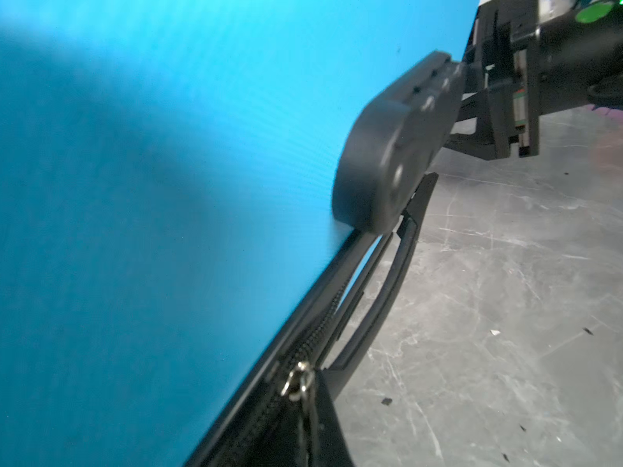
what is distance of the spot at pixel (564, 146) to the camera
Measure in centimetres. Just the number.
37.2
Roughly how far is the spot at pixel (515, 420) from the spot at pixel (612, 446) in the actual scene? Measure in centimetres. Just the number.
5.0
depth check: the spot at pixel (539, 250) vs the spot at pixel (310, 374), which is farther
spot at pixel (539, 250)
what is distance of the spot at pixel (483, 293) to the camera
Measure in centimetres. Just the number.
21.6
